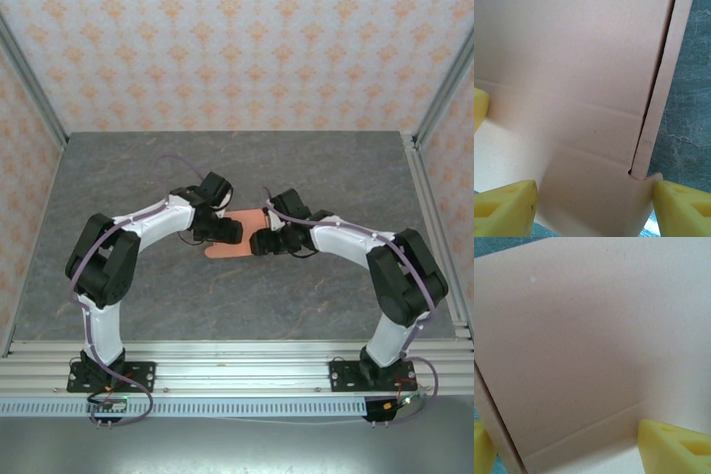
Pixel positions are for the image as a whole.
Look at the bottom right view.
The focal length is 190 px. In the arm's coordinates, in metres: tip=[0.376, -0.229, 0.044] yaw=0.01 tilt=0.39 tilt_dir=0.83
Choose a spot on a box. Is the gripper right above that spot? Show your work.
Box: pixel (582, 350)
Spot straight below the gripper: (567, 427)
Gap right in the image: about 0.004 m
Gap up in the image: about 0.039 m
Image right, in the arm's axes = (cos(yaw), sin(yaw)) = (cos(0.01), sin(0.01)) = (1.000, 0.010)
Image up, in the arm's axes = (-sin(yaw), cos(yaw)) = (-0.010, 1.000)
Move = gap right * image right + gap up * image up = 0.004 * (1.000, 0.010) + 0.039 * (-0.010, 1.000) = (0.004, 0.039) m
Target = tip + move = (0.376, -0.229) + (0.004, 0.039) = (0.380, -0.190) m
Distance to move = sqrt(0.004^2 + 0.039^2) = 0.039 m
Lined up (within 0.02 m)? 0.039 >= 0.02, so no
